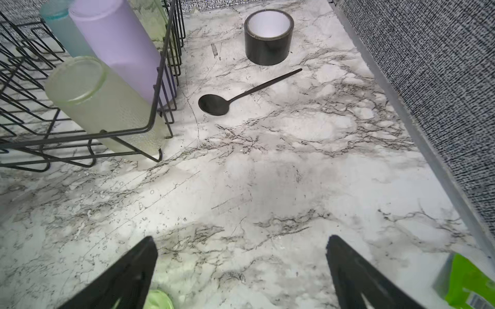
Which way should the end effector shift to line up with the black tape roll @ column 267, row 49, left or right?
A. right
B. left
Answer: A
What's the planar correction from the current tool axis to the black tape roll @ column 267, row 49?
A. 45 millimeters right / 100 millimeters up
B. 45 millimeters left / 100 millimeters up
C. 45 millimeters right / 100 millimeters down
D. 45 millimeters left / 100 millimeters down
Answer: A
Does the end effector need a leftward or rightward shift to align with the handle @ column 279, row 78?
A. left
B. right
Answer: B
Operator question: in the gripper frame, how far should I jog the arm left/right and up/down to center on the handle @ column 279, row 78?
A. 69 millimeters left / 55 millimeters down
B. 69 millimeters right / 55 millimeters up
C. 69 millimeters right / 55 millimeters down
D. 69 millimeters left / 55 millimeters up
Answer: B
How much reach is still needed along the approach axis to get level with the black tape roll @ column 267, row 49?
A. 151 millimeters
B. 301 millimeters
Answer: B
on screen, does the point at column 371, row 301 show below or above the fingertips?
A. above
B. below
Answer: B
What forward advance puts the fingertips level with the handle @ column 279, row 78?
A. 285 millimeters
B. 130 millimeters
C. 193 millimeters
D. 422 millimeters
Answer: A
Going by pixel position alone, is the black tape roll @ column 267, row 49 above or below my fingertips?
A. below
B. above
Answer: B
